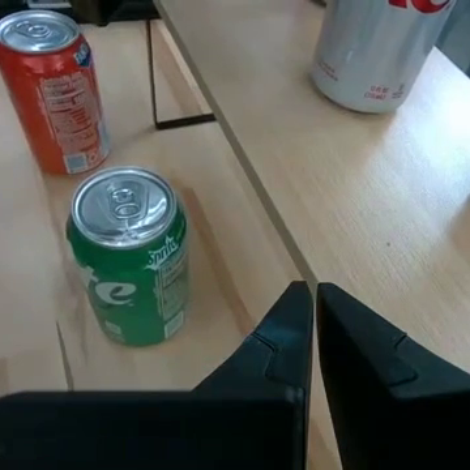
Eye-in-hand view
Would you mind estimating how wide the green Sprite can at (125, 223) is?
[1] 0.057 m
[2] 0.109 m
1
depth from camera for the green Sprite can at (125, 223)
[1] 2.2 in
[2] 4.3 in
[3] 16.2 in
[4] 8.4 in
4
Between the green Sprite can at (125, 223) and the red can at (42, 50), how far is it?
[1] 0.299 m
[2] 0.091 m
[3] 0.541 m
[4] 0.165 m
4
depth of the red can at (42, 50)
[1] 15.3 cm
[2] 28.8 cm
2
